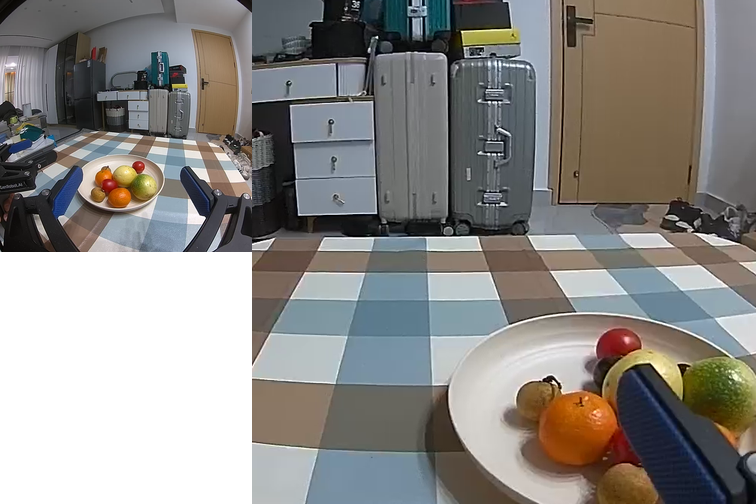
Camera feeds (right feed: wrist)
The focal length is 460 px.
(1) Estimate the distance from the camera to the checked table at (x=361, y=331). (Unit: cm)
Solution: 40.5 centimetres
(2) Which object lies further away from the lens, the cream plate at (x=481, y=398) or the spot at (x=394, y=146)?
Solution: the spot at (x=394, y=146)
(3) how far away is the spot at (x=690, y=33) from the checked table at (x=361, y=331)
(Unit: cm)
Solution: 300.3 centimetres
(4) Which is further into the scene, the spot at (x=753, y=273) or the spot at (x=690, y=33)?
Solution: the spot at (x=690, y=33)
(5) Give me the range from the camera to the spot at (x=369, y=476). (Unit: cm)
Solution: 24.5 centimetres
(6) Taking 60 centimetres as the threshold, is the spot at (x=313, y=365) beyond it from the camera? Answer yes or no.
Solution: no
